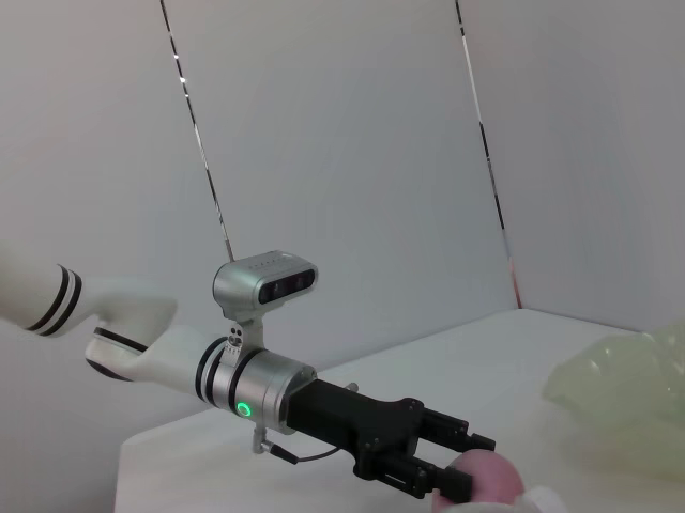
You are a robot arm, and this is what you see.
| the peach at (495, 478) camera depth | 407 millimetres |
| the spot at pixel (136, 195) to the peach at (495, 478) dist | 600 millimetres |
| the spot at pixel (62, 93) / the spot at pixel (23, 70) distance | 50 millimetres |
| viewer distance to the spot at pixel (136, 195) | 832 millimetres |
| the spot at pixel (23, 70)/the spot at pixel (431, 475) farther from lens | The spot at pixel (23, 70) |
| the spot at pixel (329, 433) depth value | 462 millimetres |
| camera-to-spot at pixel (142, 187) distance | 833 millimetres |
